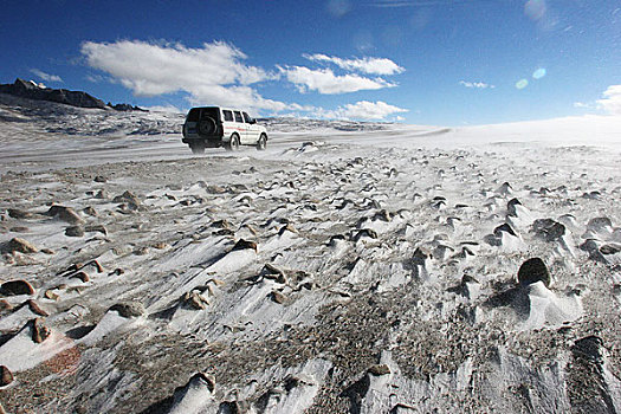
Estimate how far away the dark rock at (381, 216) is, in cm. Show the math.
Opposite edges: (374, 213), (392, 217)
Actual span ≈ 18.9 cm
Apparent span = √((392 - 374)² + (217 - 213)²) = 18 px
Focal length ≈ 310 px
Distance = focal length × actual span / apparent span = 310 × 18.9 / 18 = 325.5 cm
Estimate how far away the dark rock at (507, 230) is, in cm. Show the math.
Opposite edges: (493, 232), (517, 234)
Actual span ≈ 20.2 cm
Apparent span = √((517 - 493)² + (234 - 232)²) = 24 px
Distance = focal length × actual span / apparent span = 310 × 20.2 / 24 = 260.9 cm
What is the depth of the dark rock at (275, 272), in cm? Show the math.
Opposite edges: (263, 268), (287, 278)
Actual span ≈ 17.4 cm
Apparent span = √((287 - 263)² + (278 - 268)²) = 26 px
Distance = focal length × actual span / apparent span = 310 × 17.4 / 26 = 207.5 cm
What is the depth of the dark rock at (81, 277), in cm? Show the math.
Opposite edges: (72, 275), (89, 281)
Actual span ≈ 11.8 cm
Apparent span = √((89 - 72)² + (281 - 275)²) = 18 px
Distance = focal length × actual span / apparent span = 310 × 11.8 / 18 = 203.2 cm
